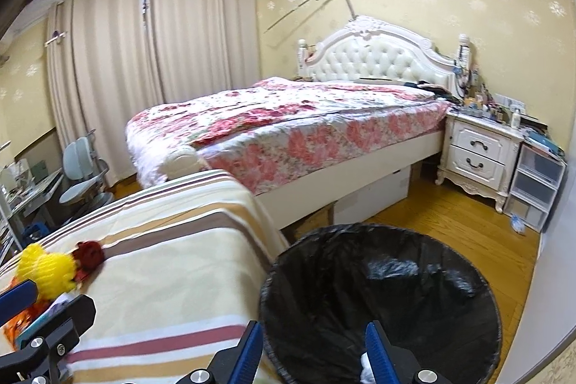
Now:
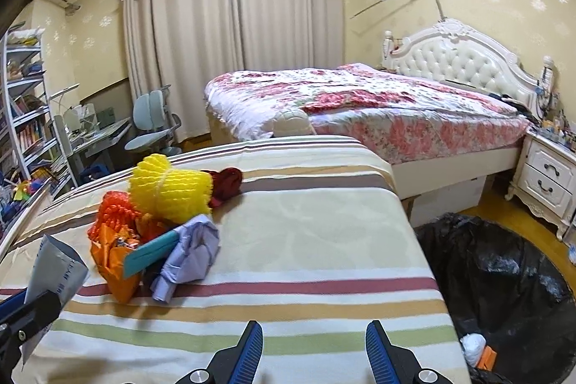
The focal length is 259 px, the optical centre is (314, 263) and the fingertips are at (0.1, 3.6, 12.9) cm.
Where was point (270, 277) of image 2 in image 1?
[106, 343]
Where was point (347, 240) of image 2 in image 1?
[167, 297]
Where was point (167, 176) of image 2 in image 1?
[39, 263]
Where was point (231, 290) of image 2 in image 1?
[84, 357]
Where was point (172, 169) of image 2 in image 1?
[42, 255]
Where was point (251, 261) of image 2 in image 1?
[97, 329]
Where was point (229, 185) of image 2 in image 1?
[89, 258]
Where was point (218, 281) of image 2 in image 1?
[78, 350]
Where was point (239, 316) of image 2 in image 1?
[88, 378]
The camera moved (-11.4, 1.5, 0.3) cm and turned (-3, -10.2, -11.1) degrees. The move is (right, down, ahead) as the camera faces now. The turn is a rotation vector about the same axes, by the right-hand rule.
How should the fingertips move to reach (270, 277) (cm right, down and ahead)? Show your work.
Same point in image 1: (106, 343)
Lens distortion: too large to triangulate
Depth by eye ~ 17.4 cm
Right of the camera = (x - centre x) * depth / focal length = (270 - 314) * 17.4 / 259 = -3.0 cm
Down from the camera = (y - centre y) * depth / focal length = (277 - 263) * 17.4 / 259 = 0.9 cm
From the fingertips = (right, down, depth) - fingertips = (-3.0, 0.9, 17.4) - (0.1, 3.6, 12.9) = (-3.1, -2.7, 4.5) cm
If I closed now, would that point be between the fingertips? no
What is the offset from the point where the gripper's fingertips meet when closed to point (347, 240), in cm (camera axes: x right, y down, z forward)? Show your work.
Same point in image 1: (167, 297)
Lens distortion: too large to triangulate
Depth by eye ~ 20.1 cm
Right of the camera = (x - centre x) * depth / focal length = (347 - 314) * 20.1 / 259 = 2.6 cm
Down from the camera = (y - centre y) * depth / focal length = (240 - 263) * 20.1 / 259 = -1.8 cm
From the fingertips = (right, down, depth) - fingertips = (2.6, -1.8, 20.1) - (0.1, 3.6, 12.9) = (2.5, -5.4, 7.2) cm
If I closed now, would that point be between the fingertips? no
